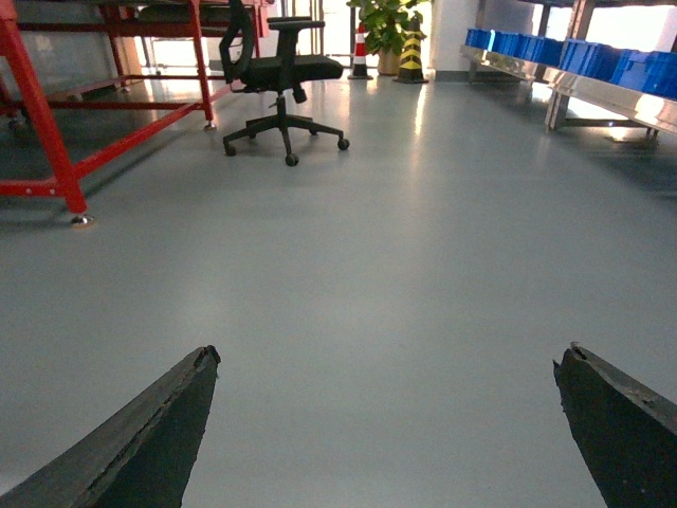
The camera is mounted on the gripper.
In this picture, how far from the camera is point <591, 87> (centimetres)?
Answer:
197.7 cm
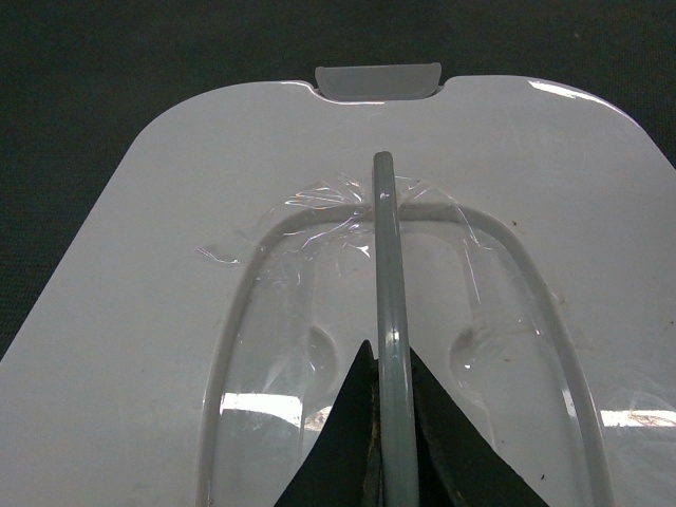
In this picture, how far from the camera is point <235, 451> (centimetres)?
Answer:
10.6 cm
